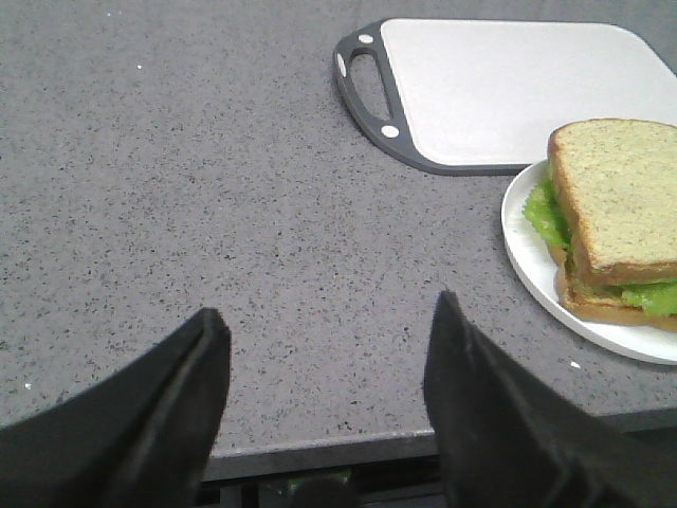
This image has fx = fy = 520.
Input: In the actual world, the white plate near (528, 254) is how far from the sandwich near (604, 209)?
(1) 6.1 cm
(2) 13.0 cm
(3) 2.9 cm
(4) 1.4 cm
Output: 1
